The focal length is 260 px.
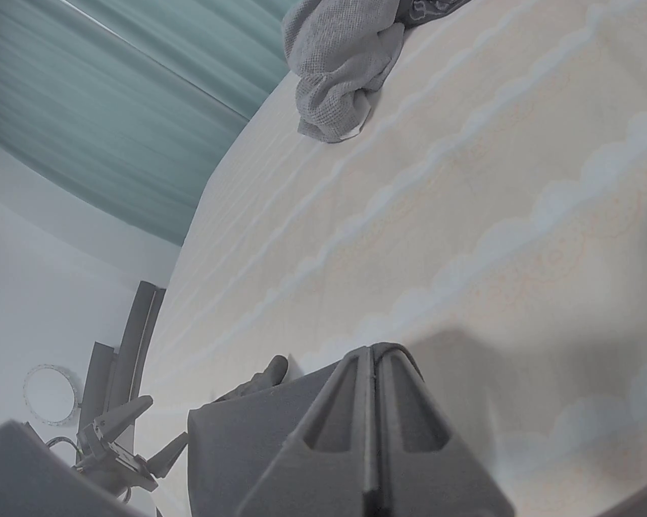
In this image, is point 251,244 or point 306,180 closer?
point 306,180

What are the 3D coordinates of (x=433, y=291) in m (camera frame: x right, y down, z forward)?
(0.051, 0.017, 0.117)

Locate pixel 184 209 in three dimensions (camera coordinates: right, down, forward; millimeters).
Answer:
(-1209, -388, 2134)

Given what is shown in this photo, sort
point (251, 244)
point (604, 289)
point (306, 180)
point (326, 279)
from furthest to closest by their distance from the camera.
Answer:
point (251, 244)
point (306, 180)
point (326, 279)
point (604, 289)

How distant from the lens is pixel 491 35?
128mm

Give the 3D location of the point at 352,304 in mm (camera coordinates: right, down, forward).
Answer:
(17, 28, 158)

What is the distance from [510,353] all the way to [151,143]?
2.113 meters

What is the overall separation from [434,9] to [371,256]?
29.0cm

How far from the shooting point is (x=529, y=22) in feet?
0.331

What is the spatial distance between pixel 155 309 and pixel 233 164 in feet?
6.390

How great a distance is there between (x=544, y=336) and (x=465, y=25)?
25.9 centimetres

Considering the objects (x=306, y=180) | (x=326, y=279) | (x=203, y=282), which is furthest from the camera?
(x=203, y=282)

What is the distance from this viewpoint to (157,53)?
3.534 feet

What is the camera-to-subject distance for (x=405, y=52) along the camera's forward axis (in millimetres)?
222

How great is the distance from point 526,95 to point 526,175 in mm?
55

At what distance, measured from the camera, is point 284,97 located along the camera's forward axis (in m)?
0.679

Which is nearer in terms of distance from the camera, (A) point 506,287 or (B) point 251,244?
(A) point 506,287

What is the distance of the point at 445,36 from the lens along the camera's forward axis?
0.572 feet

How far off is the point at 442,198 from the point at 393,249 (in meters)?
0.040

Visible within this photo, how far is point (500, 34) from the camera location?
0.396 ft

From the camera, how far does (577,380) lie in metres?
0.058

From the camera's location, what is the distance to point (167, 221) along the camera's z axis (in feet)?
7.381

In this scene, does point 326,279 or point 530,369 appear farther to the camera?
point 326,279
